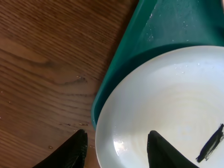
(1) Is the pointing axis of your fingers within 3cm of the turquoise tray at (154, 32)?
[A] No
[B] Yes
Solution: A
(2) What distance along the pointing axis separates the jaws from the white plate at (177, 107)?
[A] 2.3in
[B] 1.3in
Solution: A
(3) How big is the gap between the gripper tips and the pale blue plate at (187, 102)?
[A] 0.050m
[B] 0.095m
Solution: B
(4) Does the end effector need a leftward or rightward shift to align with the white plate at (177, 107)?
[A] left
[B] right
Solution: B
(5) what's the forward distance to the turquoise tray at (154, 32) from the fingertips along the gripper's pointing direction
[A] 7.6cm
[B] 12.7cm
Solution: A
